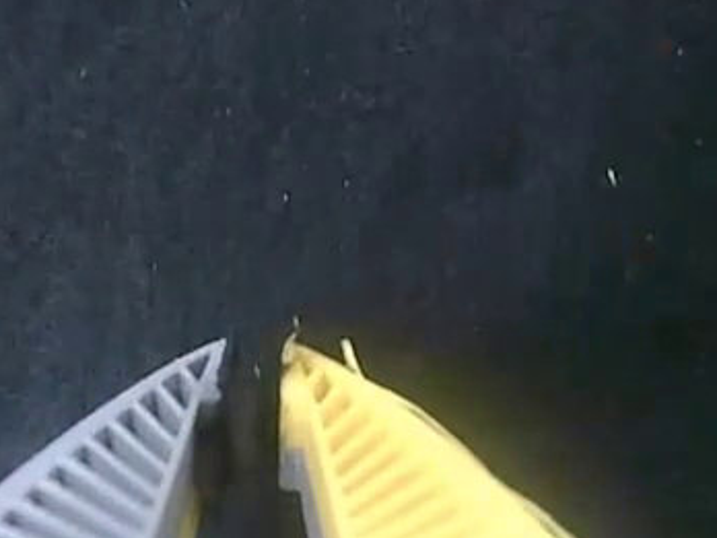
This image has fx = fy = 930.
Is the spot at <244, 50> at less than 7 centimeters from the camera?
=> No.
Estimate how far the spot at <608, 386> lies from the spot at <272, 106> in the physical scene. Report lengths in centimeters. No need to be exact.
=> 6 centimeters.
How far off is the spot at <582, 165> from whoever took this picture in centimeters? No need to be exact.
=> 14 centimeters.
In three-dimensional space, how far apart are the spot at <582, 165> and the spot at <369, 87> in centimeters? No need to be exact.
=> 3 centimeters.
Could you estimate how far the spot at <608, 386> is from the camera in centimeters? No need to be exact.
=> 14 centimeters.
